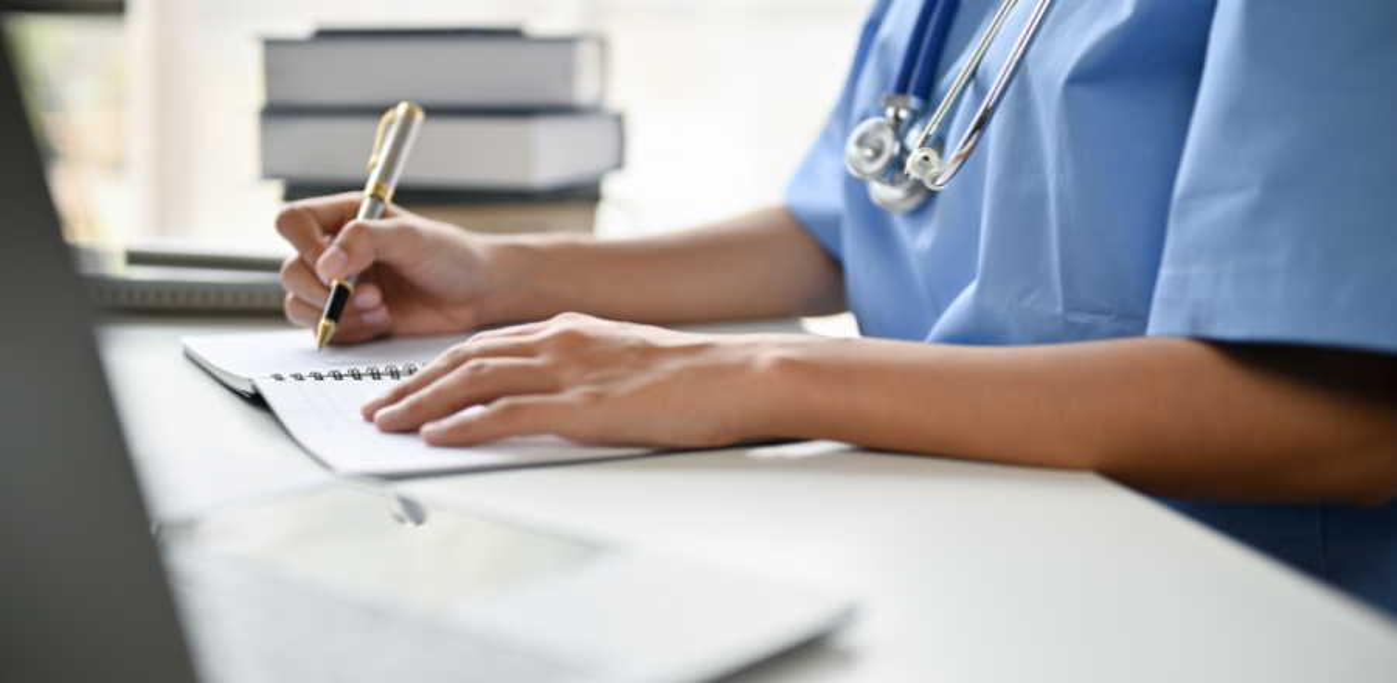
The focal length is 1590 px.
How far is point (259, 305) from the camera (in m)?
0.960
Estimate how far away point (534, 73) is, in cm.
117.5
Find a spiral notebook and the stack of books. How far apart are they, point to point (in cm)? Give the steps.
Spiral notebook: pixel (354, 382), depth ≈ 74.2 cm
Stack of books: pixel (469, 129), depth ≈ 114.9 cm
Offset in the image plane ≈ 17.3 cm
Depth offset = 114.9 − 74.2 = 40.7 cm
Total distance = √(offset in the image plane² + depth offset²) = √(17.3² + 40.7²) = 44.2 cm
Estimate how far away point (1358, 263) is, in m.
0.608
